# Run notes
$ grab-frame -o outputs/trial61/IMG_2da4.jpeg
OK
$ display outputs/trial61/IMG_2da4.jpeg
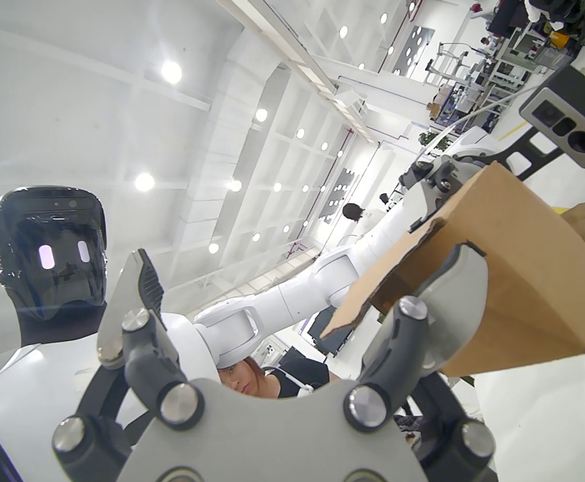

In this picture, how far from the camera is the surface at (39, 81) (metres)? 2.30
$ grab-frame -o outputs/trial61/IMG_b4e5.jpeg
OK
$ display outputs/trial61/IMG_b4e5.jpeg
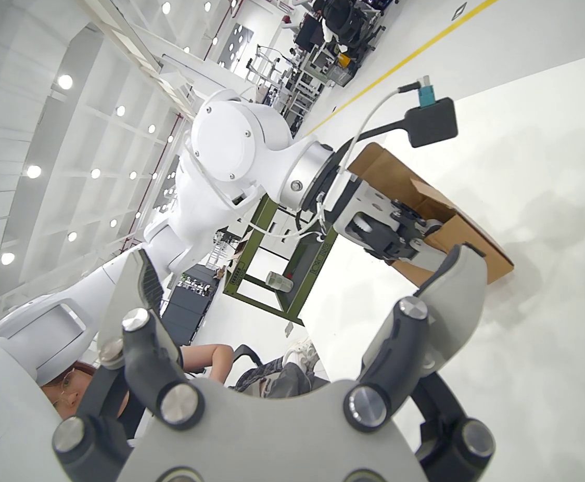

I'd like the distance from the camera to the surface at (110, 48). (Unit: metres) 3.53
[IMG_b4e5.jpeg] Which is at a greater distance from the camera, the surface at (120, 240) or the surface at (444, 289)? surface at (120, 240)
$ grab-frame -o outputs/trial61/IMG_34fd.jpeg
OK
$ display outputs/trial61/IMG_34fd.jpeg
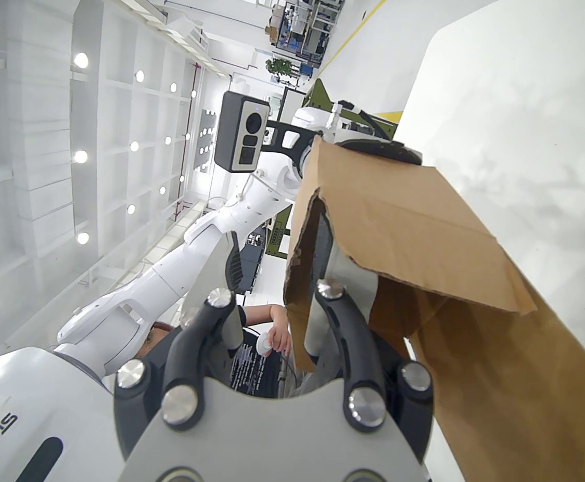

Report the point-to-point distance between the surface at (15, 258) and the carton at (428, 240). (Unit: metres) 5.10
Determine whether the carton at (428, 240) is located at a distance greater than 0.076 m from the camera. yep
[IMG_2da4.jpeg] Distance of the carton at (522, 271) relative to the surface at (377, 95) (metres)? 5.09
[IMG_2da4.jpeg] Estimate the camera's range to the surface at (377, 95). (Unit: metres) 4.24
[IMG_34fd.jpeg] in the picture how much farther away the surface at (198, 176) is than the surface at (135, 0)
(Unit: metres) 3.21
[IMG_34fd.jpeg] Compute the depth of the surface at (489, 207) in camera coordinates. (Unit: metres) 0.30
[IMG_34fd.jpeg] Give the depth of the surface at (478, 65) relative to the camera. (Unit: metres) 0.34
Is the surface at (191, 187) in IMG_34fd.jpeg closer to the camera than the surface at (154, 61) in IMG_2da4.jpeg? nope
